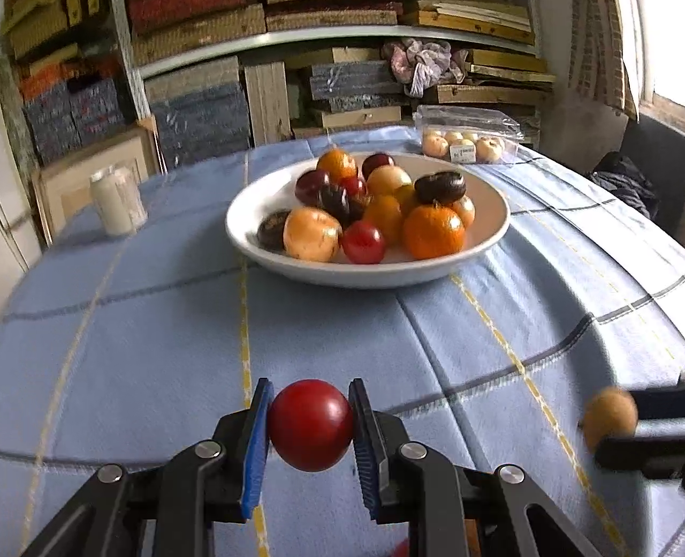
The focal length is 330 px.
Between the spot at [245, 118] and the cloth @ [149, 336], the one that comes first in depth is the cloth @ [149, 336].
When the bowl @ [417, 271] and the red fruit @ [310, 424] are compared by camera distance, the farther is the bowl.
Between the spot at [577, 392] and the spot at [311, 197], the one that lies farther from the camera is the spot at [311, 197].
The spot at [76, 393] has a depth from the camera of 166 mm.
In the real scene, the cloth @ [149, 336] and the bowl @ [417, 271] are separated by 193 mm, point to point.
Between the spot at [413, 346] and the spot at [289, 459], the lens is nearest to the spot at [289, 459].
The range from the camera to the spot at [573, 423] is 137 mm.
